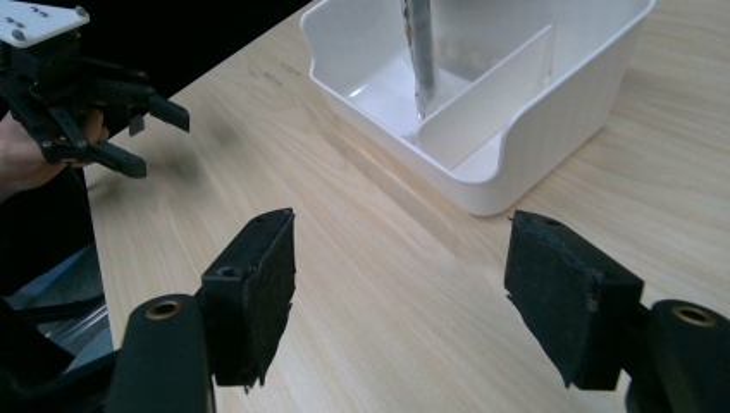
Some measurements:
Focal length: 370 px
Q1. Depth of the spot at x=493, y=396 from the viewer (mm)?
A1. 192 mm

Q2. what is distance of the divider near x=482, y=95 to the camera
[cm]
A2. 25.2 cm

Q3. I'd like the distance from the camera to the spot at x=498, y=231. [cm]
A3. 24.5 cm

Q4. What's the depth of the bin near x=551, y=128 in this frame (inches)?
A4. 8.1 in

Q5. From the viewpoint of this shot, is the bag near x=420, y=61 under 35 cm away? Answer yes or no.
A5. yes

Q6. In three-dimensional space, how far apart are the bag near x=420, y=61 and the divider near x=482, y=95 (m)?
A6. 0.050 m

